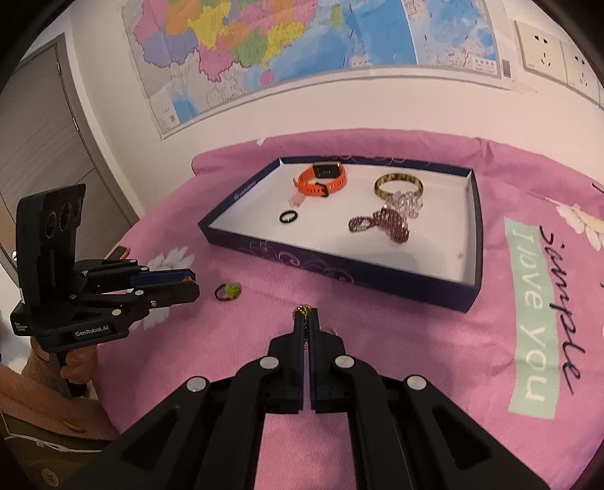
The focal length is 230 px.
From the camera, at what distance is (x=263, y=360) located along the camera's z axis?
7.8cm

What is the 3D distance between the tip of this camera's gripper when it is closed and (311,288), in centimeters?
6.6

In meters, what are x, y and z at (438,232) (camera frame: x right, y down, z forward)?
(0.132, -0.028, 0.198)

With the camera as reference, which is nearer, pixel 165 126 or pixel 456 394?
pixel 456 394

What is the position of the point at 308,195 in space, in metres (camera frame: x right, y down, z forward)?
(0.007, -0.087, 0.298)

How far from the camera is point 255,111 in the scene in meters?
0.417

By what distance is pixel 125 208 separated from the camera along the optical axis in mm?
1113

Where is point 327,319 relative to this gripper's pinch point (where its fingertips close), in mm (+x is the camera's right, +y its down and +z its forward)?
(17, 8, 40)

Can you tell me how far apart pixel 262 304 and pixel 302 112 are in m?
0.371

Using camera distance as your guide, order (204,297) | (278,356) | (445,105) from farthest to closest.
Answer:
(445,105), (204,297), (278,356)

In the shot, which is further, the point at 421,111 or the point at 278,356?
the point at 421,111

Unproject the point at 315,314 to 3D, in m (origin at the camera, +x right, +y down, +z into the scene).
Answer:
(0.006, 0.028, 0.116)

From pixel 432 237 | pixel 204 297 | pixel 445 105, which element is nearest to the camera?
pixel 432 237

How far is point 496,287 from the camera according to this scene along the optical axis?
0.458ft

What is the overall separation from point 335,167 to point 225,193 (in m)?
0.212

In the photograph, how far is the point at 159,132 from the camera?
0.605 m

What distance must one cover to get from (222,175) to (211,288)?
0.356 metres

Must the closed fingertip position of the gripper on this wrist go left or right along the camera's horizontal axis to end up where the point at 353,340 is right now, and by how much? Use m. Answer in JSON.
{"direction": "right", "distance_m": 0.033}

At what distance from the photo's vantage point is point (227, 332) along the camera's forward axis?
183 millimetres

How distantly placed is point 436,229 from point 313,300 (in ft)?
0.459

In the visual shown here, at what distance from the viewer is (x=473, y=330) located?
125 millimetres

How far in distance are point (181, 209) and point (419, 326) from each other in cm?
44.6

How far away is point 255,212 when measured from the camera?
0.306m

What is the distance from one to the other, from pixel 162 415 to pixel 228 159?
57.6cm

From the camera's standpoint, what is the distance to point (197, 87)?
414mm

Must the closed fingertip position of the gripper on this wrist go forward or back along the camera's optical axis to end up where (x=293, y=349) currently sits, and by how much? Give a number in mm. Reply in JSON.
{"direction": "back", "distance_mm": 41}

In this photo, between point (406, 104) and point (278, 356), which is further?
point (406, 104)
